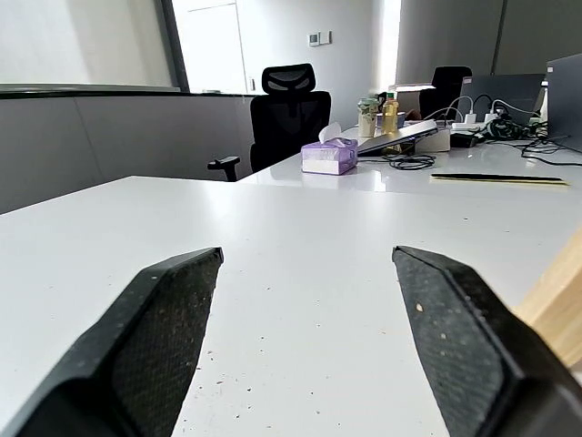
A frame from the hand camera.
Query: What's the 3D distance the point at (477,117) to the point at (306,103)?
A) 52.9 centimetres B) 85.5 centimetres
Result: B
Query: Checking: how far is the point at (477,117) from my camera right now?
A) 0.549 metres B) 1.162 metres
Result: B
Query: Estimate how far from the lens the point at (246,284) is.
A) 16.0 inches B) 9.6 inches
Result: B
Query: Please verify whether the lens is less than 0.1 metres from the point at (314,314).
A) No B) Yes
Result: A
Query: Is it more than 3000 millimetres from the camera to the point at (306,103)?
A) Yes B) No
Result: B
